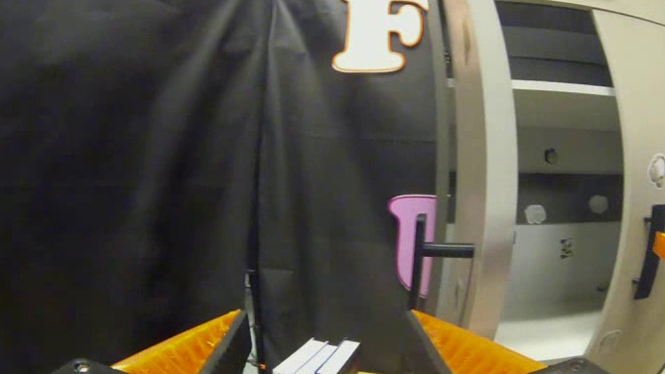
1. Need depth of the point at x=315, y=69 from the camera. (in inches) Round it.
Approx. 29 in
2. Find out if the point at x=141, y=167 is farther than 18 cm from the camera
Yes
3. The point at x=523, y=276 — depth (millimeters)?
Approx. 557 mm
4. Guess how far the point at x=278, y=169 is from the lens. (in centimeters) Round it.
Approx. 71 cm
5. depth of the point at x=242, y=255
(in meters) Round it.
Approx. 0.65 m
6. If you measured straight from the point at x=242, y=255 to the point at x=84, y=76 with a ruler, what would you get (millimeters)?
Approx. 500 mm
